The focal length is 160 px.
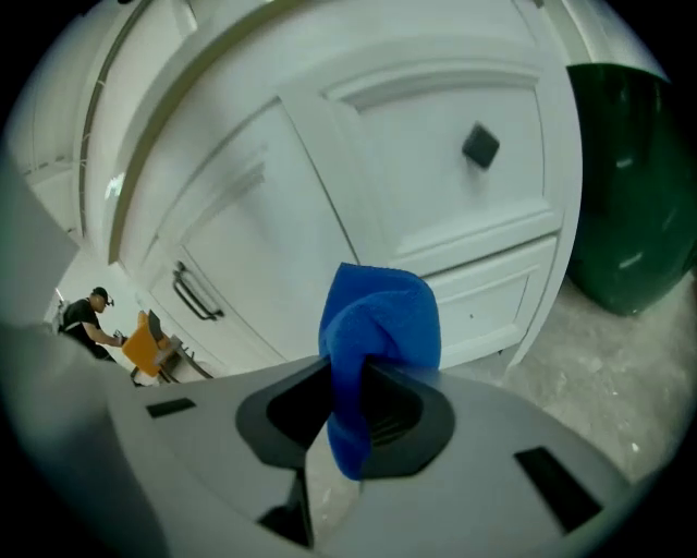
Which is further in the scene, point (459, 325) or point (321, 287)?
point (459, 325)

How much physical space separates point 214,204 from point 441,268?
27.2 centimetres

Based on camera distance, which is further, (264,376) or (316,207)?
(316,207)

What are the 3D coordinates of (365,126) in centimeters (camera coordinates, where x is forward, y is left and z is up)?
(10.0, -1.1, 11.4)

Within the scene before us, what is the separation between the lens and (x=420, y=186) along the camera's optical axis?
4.98 inches

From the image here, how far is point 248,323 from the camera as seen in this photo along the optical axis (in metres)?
0.273

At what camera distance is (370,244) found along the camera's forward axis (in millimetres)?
166

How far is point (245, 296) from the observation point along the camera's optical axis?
23.3 cm

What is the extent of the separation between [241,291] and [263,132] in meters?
0.214

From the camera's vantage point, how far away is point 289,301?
0.751 ft

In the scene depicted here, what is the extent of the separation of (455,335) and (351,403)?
24.4 cm

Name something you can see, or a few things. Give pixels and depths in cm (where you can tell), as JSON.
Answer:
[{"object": "dark knob", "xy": [479, 146], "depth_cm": 9.3}, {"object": "floor", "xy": [610, 404]}, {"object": "green bin", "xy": [627, 185]}, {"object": "plain door", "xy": [245, 234], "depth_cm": 17.0}]

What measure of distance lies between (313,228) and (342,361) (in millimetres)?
126

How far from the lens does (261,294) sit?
22.6 centimetres

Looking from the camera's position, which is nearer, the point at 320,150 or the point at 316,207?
the point at 320,150

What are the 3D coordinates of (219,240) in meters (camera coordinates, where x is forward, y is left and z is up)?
(0.176, 0.168, 0.046)

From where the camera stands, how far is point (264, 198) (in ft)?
0.475

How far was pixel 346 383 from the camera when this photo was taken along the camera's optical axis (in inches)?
3.46
